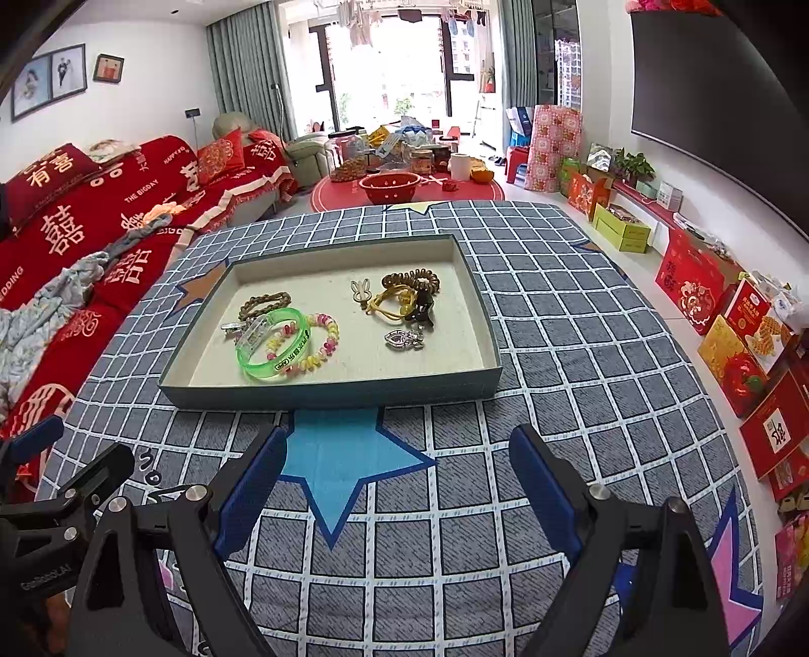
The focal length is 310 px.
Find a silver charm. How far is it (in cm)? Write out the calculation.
Pixel: (400, 338)
Endpoints: (386, 342), (423, 337)
Apparent size = sqrt((423 - 386)^2 + (342 - 337)^2) = 37 px
Physical size: about 3.2 cm
Depth = focal length * physical size / apparent size = 310 * 3.2 / 37 = 26.8 cm
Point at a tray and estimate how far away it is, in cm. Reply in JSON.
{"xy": [456, 354], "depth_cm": 26.2}
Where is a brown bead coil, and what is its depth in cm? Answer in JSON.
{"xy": [422, 279], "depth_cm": 33.9}
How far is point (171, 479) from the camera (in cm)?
18.9
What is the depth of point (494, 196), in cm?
87.0
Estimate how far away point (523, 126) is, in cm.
224.4
